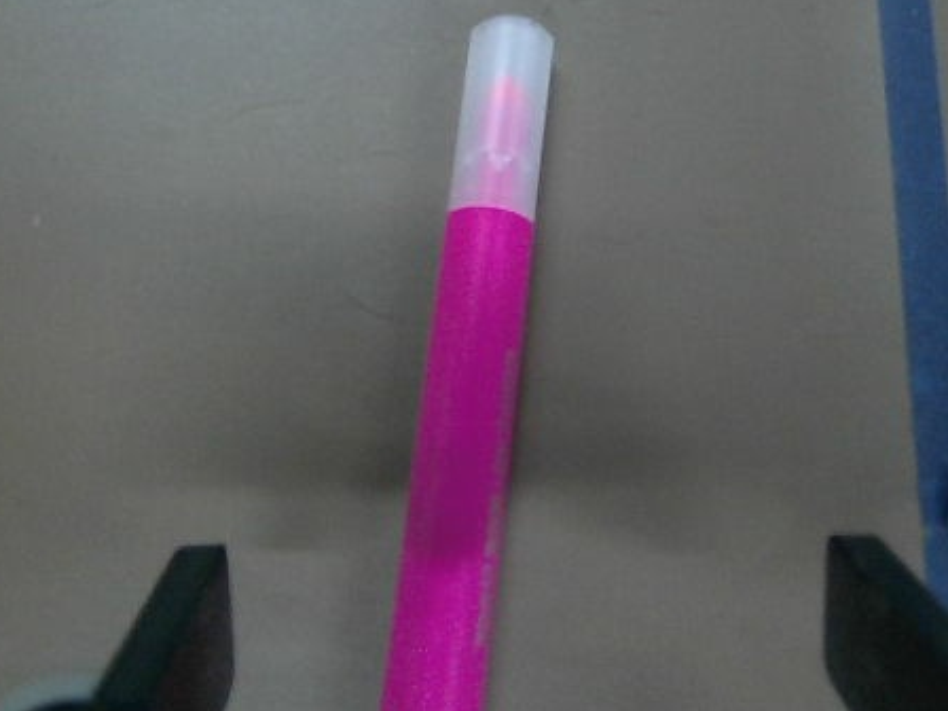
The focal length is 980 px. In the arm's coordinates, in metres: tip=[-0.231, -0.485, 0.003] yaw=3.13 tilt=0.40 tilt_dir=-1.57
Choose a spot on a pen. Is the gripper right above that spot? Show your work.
Pen: pixel (466, 432)
Where the gripper would land: (519, 564)
Gap right in the image: about -0.008 m
Gap up in the image: about 0.021 m
Image right, in the arm's axes = (cos(yaw), sin(yaw)) = (cos(3.13), sin(3.13)) = (-1.000, 0.012)
Image up, in the arm's axes = (-sin(yaw), cos(yaw)) = (-0.012, -1.000)
Move = gap right * image right + gap up * image up = -0.008 * (-1.000, 0.012) + 0.021 * (-0.012, -1.000) = (0.008, -0.021) m
Goal = tip + move = (-0.231, -0.485) + (0.008, -0.021) = (-0.223, -0.506) m
Distance to move = sqrt(0.008^2 + (-0.021)^2) = 0.022 m
Lined up (within 0.02 m)? 0.022 >= 0.02, so no
